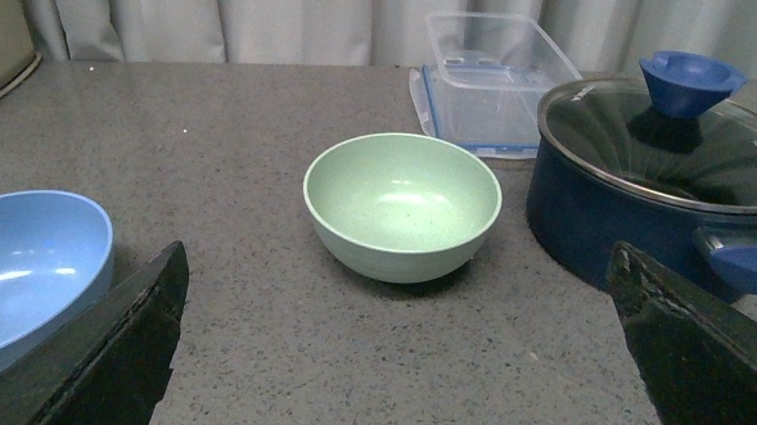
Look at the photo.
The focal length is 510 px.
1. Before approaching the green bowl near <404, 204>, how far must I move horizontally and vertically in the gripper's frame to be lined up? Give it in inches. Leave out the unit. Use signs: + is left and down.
(-1.5, 7.3)
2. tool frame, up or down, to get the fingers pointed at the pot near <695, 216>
down
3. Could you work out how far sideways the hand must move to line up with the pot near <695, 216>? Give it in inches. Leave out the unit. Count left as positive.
-7.6
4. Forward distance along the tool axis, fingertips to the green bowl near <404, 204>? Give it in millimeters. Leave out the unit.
259
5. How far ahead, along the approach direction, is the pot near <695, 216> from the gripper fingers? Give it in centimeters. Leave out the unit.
15.5
